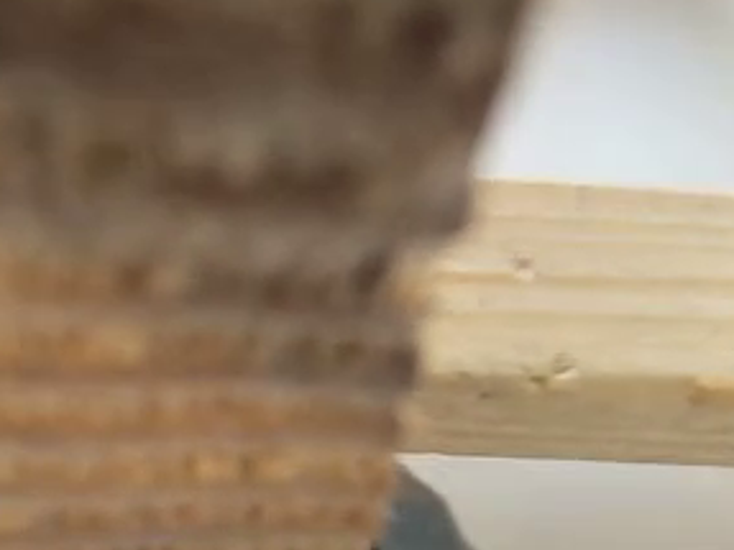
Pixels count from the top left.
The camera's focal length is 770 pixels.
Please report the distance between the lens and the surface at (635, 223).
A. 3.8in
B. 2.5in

A

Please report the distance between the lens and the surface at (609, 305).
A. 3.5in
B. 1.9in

A

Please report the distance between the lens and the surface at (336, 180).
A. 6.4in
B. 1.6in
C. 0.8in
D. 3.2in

B

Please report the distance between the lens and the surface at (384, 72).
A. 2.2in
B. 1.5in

B

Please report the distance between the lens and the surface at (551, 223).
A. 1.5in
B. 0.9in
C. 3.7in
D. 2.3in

C

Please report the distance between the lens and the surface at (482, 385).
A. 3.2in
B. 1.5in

A

